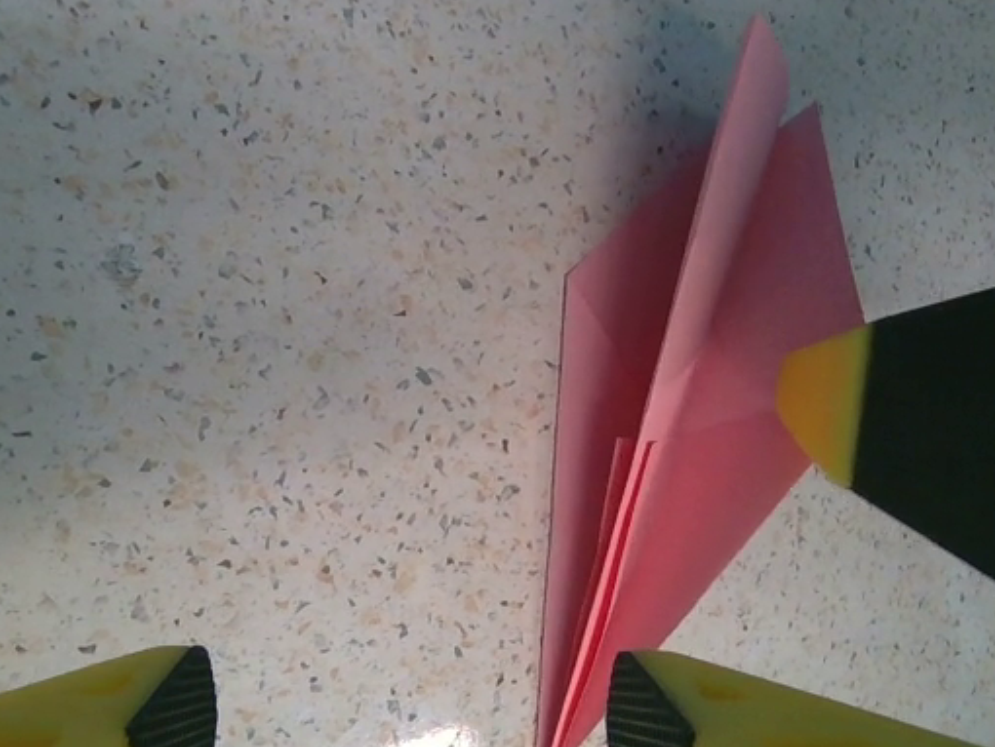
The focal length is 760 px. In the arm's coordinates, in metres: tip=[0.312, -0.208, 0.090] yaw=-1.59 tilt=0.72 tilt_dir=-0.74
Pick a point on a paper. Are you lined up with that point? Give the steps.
Paper: pixel (722, 274)
Going straight down, the gripper lands at: (228, 582)
Gap right in the picture ≈ 0.138 m
Gap up in the picture ≈ 0.077 m
Picture right, in the arm's axes = (cos(yaw), sin(yaw)) = (cos(-1.59), sin(-1.59)) = (-0.019, -1.000)
Picture up, in the arm's axes = (-sin(yaw), cos(yaw)) = (1.000, -0.019)
Move = gap right × picture right + gap up × picture up = 0.138 × (-0.019, -1.000) + 0.077 × (1.000, -0.019) = (0.074, -0.139) m
New position = tip + move = (0.312, -0.208) + (0.074, -0.139) = (0.386, -0.347) m
Distance to move = √(0.074² + (-0.139)²) = 0.157 m
Lined up (within 0.02 m)? 0.157 ≥ 0.02, so no
